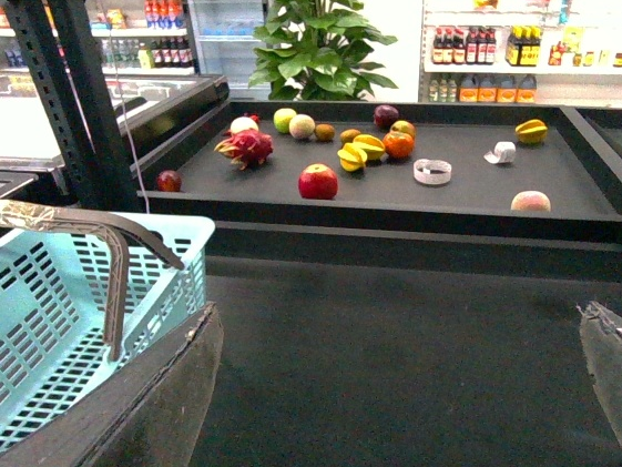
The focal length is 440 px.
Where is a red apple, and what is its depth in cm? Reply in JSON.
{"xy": [318, 180], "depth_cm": 103.4}
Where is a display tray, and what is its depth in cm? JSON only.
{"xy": [562, 180], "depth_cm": 115.6}
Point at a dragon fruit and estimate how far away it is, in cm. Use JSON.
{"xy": [250, 146], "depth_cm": 120.9}
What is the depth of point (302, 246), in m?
0.844
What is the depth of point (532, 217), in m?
0.880
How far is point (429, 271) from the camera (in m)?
0.824
